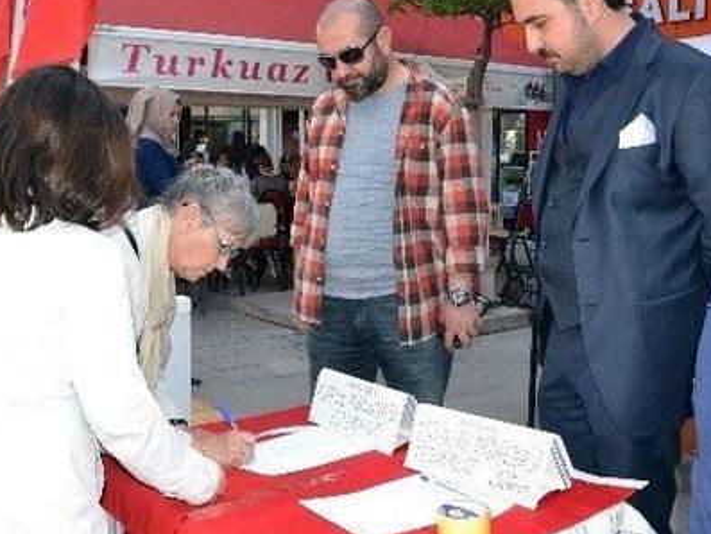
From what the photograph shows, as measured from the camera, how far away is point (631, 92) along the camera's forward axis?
2107mm

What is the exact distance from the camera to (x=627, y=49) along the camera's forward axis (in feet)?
7.13

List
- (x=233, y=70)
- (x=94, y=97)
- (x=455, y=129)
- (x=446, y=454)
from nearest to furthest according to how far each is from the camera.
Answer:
(x=94, y=97) < (x=446, y=454) < (x=455, y=129) < (x=233, y=70)

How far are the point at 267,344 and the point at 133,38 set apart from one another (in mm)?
2637

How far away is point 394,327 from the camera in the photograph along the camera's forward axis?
2.95 meters

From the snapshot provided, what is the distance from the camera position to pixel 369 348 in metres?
3.08

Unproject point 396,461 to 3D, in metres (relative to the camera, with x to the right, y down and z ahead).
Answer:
(0.09, 0.43, 2.04)

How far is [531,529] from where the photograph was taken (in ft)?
5.43

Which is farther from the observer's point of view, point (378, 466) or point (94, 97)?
point (378, 466)

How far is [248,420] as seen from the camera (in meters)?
2.37

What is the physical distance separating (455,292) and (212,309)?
610 cm

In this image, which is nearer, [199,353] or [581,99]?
[581,99]

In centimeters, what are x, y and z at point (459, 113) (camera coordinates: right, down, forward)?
(33, -49, 294)

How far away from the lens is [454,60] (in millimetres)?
8126

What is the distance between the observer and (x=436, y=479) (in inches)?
75.2

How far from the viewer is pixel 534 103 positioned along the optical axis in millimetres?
8690

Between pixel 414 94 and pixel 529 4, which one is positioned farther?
pixel 414 94

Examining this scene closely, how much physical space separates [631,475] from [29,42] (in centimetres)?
357

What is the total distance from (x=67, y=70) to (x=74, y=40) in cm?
295

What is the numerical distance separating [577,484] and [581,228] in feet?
1.94

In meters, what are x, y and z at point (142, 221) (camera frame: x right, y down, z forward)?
(-0.51, -0.11, 2.18)

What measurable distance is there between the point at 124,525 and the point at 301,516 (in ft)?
1.49

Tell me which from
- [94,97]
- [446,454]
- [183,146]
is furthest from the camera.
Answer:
[183,146]
